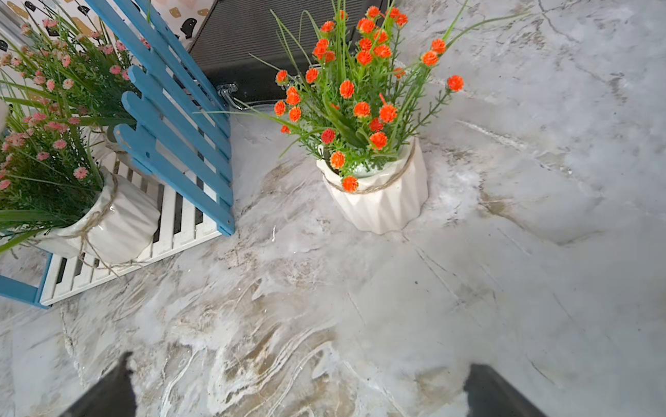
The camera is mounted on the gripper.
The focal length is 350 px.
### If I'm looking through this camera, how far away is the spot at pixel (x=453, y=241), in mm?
311 mm

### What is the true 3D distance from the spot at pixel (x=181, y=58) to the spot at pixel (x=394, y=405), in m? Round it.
0.41 m

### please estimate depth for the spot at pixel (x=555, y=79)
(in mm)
349 mm

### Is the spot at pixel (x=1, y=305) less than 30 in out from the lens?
Yes

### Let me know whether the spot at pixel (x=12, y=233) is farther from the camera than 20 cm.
Yes

